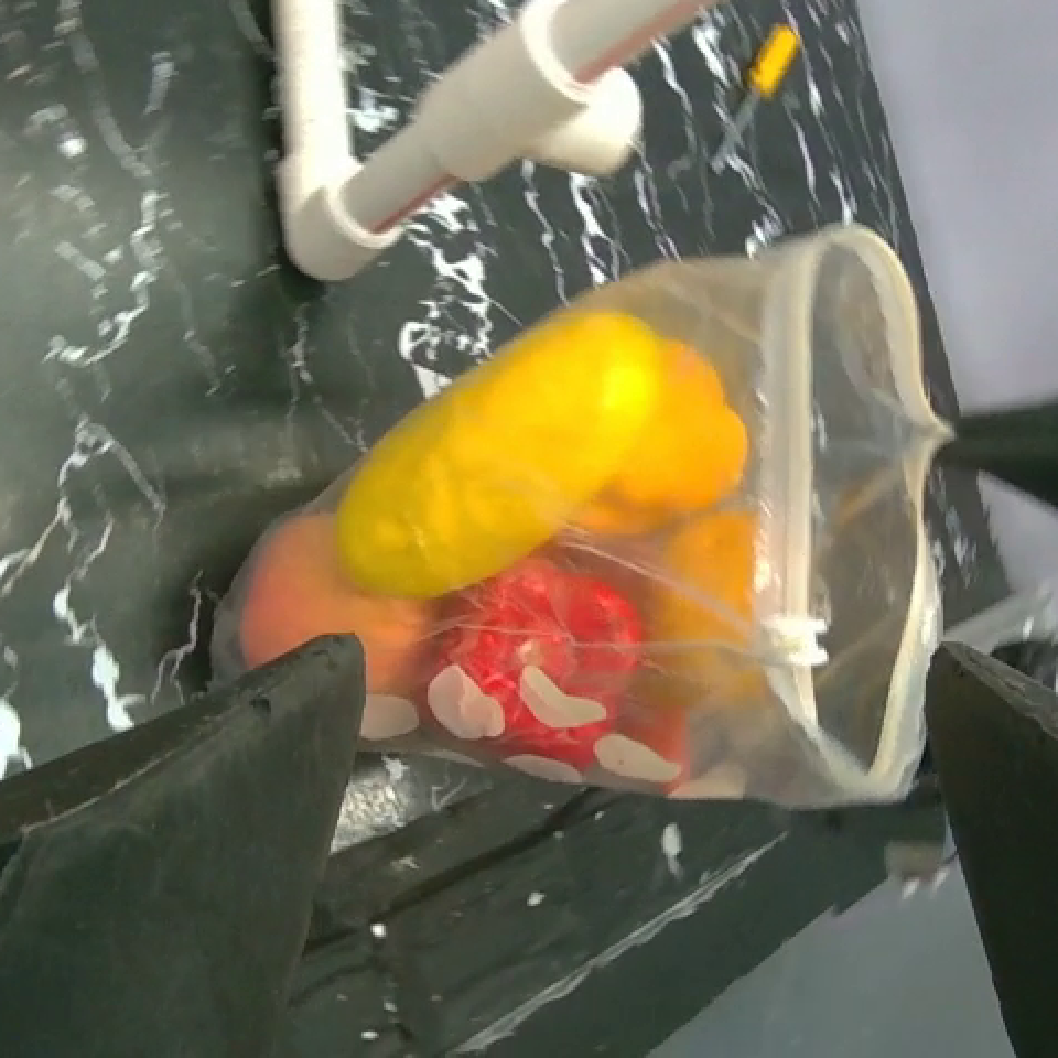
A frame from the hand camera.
- Depth reading at the yellow fruit seen at [499, 457] in mm? Tell me briefly.
- The camera sees the yellow fruit seen at [499, 457] at a depth of 275mm.
- What is the real-world size of the yellow fruit seen at [499, 457] at its longest in mm? Tell me briefly.
- The estimated length of the yellow fruit seen at [499, 457] is 123mm.
- In this image, is the yellow fruit seen at [499, 457] narrower than 80mm? Answer yes or no.
- yes
